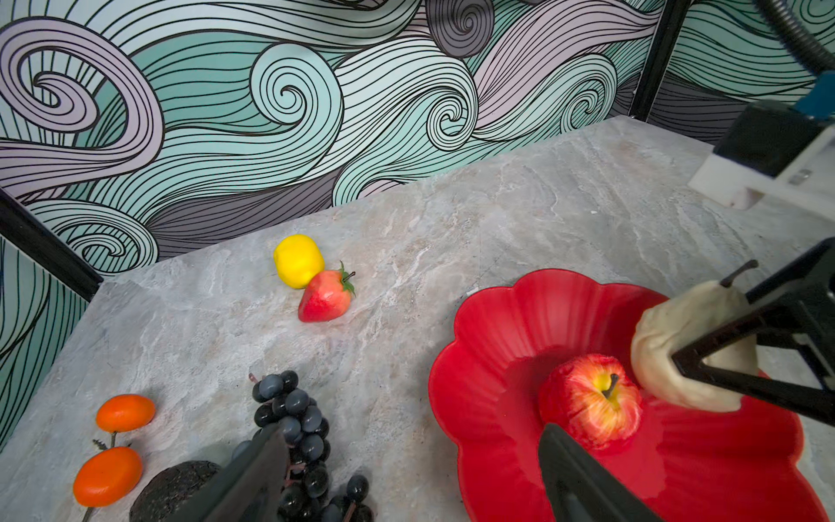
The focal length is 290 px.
In which horizontal direction in the image should the gripper be moved to line up with the lemon?
A: right B: left
B
Which vertical direction in image space increases the gripper's clearance from the red scalloped fruit bowl @ (706, 466)?
A: down B: up
B
camera-relative depth of the lemon versus the red scalloped fruit bowl @ (706, 466): farther or closer?
A: farther B: closer
A
Which way, left or right, should the red apple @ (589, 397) be dragged across the image to reach the lemon?
A: right B: left
B
To get to the lemon, does the red apple need to travel up or down in the frame?
A: up B: down
A
Tell me if the gripper is on the right or left side of the red scalloped fruit bowl @ (706, 466) as shown in the photo.
A: left B: right
A
